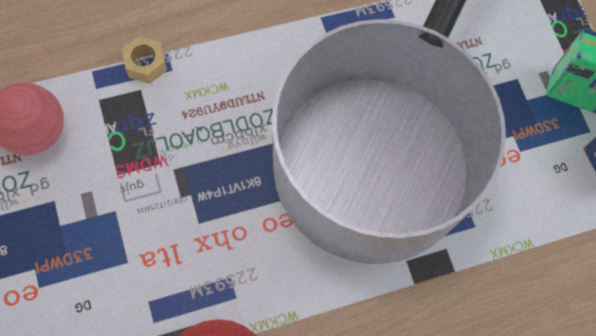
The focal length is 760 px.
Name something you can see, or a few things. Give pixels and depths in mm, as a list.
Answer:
- pot (388, 130): 644 mm
- nut (139, 49): 652 mm
- ball (25, 119): 579 mm

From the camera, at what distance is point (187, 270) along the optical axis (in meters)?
0.601

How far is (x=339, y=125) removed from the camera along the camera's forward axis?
25.34 inches

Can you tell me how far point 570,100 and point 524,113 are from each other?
0.042 meters

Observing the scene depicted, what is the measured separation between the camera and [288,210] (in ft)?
1.977

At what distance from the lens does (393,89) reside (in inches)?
25.88

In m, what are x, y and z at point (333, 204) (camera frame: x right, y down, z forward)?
(0.029, 0.030, 0.620)

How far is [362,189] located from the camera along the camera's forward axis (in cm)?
62.6

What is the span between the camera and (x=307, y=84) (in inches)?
24.41

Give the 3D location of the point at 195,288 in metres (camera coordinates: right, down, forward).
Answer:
(-0.079, 0.093, 0.596)

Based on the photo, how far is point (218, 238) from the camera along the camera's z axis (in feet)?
2.003

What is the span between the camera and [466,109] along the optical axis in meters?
0.611

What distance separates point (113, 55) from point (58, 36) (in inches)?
1.98
